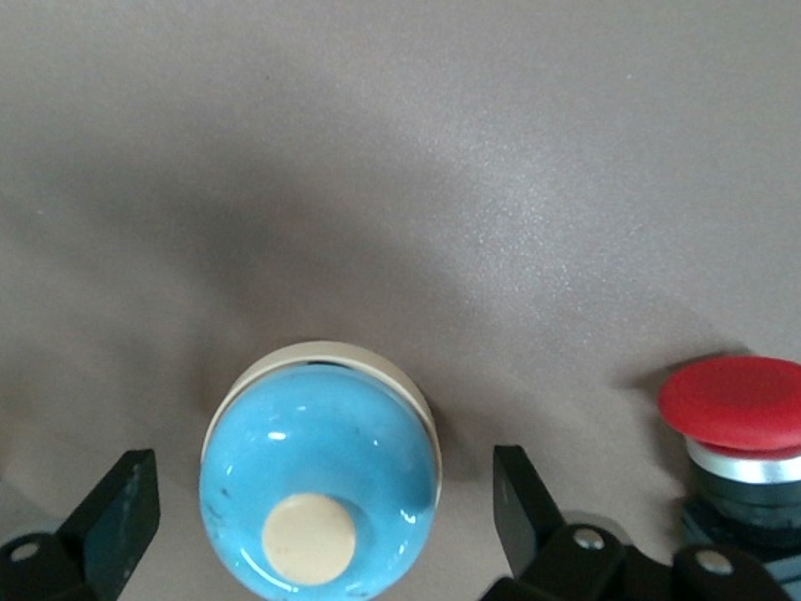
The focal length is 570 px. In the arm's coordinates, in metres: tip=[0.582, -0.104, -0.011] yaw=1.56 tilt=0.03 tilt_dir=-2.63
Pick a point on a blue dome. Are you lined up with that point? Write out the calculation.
Blue dome: pixel (318, 427)
Where the gripper would land: (325, 457)
Gap right in the picture ≈ 0.002 m
Gap up in the picture ≈ 0.025 m
Picture right, in the arm's axes = (cos(yaw), sin(yaw)) = (cos(1.56), sin(1.56)) = (0.011, 1.000)
Picture up, in the arm's axes = (-sin(yaw), cos(yaw)) = (-1.000, 0.011)
Move = gap right × picture right + gap up × picture up = 0.002 × (0.011, 1.000) + 0.025 × (-1.000, 0.011) = (-0.025, 0.002) m
Target = tip + move = (0.582, -0.104) + (-0.025, 0.002) = (0.557, -0.102) m
Distance to move = √((-0.025)² + 0.002²) = 0.025 m
Lined up (within 0.02 m)? 0.025 ≥ 0.02, so no
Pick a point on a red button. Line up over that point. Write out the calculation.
Red button: pixel (747, 402)
Where the gripper would land: (325, 457)
Gap right in the picture ≈ 0.099 m
Gap up in the picture ≈ 0.027 m
Picture right, in the arm's axes = (cos(yaw), sin(yaw)) = (cos(1.56), sin(1.56)) = (0.011, 1.000)
Picture up, in the arm's axes = (-sin(yaw), cos(yaw)) = (-1.000, 0.011)
Move = gap right × picture right + gap up × picture up = 0.099 × (0.011, 1.000) + 0.027 × (-1.000, 0.011) = (-0.026, 0.099) m
Target = tip + move = (0.582, -0.104) + (-0.026, 0.099) = (0.556, -0.005) m
Distance to move = √((-0.026)² + 0.099²) = 0.102 m
Lined up before moving (within 0.02 m)? 0.102 ≥ 0.02, so no
